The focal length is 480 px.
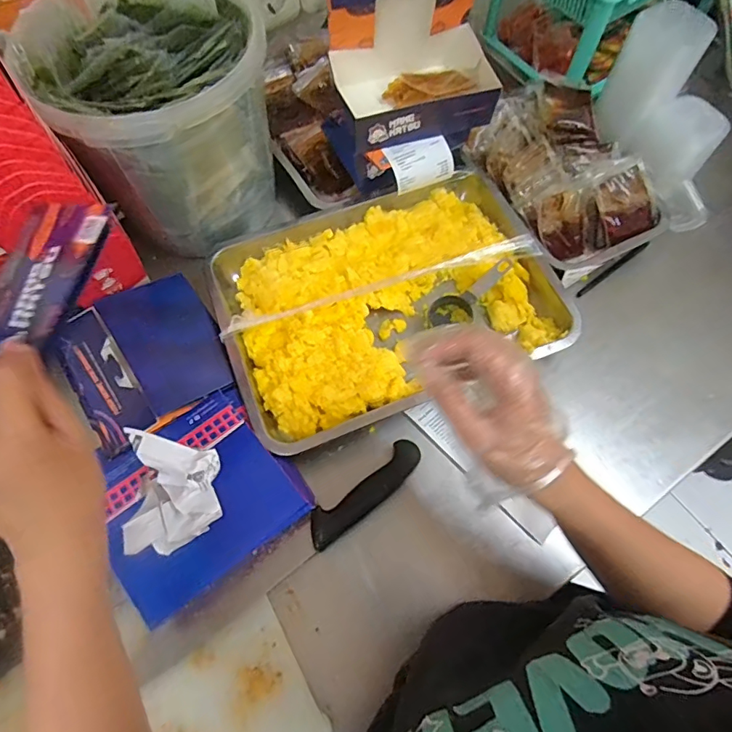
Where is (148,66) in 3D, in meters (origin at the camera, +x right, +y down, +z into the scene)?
(-0.247, -0.341, 0.550)

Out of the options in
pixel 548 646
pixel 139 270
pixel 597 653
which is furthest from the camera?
pixel 139 270

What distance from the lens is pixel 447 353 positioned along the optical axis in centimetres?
32.3

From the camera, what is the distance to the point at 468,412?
1.037 feet

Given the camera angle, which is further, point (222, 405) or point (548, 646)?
point (222, 405)

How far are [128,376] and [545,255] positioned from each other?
50.9 cm

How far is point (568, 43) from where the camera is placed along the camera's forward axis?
81.5 cm

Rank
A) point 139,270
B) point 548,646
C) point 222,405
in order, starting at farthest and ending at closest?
1. point 139,270
2. point 222,405
3. point 548,646

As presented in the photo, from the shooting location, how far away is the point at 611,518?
0.343 m

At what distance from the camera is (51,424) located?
29.4 centimetres

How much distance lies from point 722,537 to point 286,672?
136.1 centimetres

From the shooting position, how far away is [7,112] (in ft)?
1.167

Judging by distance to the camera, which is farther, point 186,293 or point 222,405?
point 186,293

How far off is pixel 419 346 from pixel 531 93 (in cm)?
54.5

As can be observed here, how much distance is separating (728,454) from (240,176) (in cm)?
142.9

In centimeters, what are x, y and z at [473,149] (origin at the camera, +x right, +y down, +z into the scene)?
(15.1, -30.3, 67.8)

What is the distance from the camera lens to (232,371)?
0.550 meters

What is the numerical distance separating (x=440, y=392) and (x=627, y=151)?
1.905 ft

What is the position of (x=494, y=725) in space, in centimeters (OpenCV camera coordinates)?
(6.7, 18.8, 25.3)

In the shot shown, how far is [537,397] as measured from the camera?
319 mm

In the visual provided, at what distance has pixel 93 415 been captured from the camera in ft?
1.720

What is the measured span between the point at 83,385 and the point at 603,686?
0.543m

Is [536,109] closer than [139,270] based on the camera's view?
No
